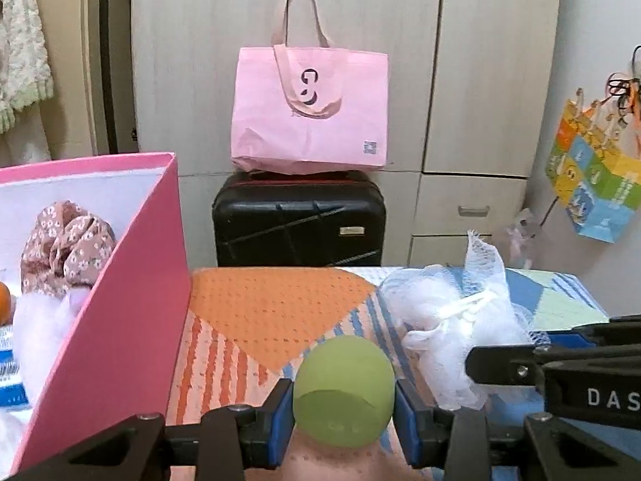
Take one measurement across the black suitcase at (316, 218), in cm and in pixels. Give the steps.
Physical size ≈ 35.1 cm
Edges: (212, 219), (385, 218)
Apparent size = √((385 − 212)² + (219 − 218)²) = 173 px
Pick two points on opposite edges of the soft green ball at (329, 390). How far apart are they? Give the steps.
Physical size ≈ 3.5 cm
Edges: (294, 388), (394, 394)
Apparent size = √((394 − 294)² + (394 − 388)²) = 100 px
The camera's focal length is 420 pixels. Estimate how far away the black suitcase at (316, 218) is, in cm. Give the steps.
Depth = focal length × physical size / apparent size = 420 × 35.1 / 173 = 85.2 cm
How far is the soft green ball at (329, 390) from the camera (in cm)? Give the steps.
Depth = focal length × physical size / apparent size = 420 × 3.5 / 100 = 14.7 cm
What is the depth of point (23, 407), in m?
0.185
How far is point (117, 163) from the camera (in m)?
0.243
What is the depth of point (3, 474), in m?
0.110
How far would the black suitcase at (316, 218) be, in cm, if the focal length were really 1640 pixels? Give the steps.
Depth = focal length × physical size / apparent size = 1640 × 35.1 / 173 = 332.7 cm
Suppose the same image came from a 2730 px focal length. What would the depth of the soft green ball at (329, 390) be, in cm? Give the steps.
Depth = focal length × physical size / apparent size = 2730 × 3.5 / 100 = 95.5 cm
